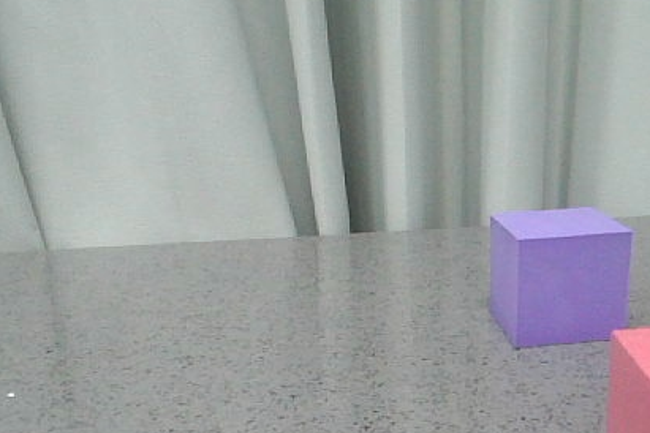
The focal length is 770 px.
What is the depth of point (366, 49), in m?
0.627
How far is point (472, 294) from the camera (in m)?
0.494
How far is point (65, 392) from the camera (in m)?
0.376
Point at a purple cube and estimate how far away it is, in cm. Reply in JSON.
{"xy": [559, 261], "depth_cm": 39.5}
